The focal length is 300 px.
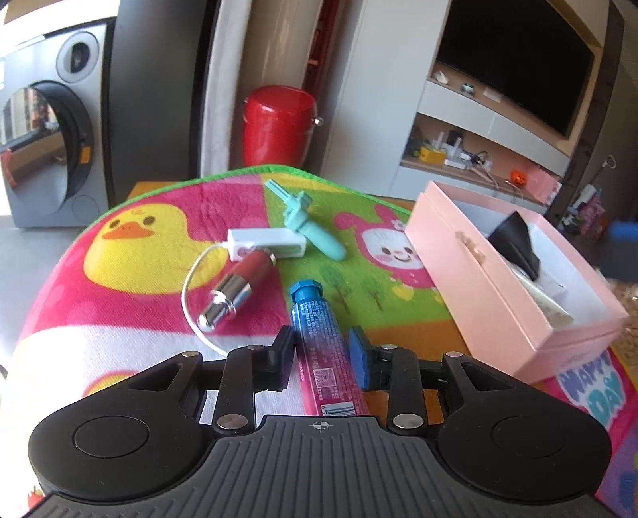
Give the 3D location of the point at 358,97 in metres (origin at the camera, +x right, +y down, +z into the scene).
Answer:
(0.193, -0.816, 1.306)

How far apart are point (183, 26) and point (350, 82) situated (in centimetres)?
85.9

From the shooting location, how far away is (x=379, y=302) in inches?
8.59

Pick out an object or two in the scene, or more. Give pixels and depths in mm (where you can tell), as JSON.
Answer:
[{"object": "red bin", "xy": [279, 124], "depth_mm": 876}, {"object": "black nozzle", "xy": [514, 243], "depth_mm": 256}, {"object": "blue cap", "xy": [306, 291], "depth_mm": 170}, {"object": "bright mat", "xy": [132, 223], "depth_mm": 217}, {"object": "pink box", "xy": [491, 287], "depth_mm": 181}, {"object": "cable", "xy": [267, 245]}]

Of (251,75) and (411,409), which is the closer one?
(411,409)

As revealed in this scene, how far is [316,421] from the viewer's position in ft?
0.204

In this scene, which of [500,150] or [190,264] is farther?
[500,150]

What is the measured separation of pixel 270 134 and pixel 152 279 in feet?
2.766

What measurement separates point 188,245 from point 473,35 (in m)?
1.894

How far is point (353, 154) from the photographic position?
150.3 cm

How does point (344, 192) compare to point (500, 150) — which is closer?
point (344, 192)

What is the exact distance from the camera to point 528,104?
60.42 inches

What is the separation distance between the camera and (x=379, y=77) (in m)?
1.247

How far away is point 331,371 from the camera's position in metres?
0.119

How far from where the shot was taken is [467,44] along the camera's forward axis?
121.4 cm

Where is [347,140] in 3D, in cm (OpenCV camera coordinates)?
(14.1, -62.8, 144.6)

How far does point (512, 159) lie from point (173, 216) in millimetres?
2612

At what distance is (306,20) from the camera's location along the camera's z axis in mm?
922
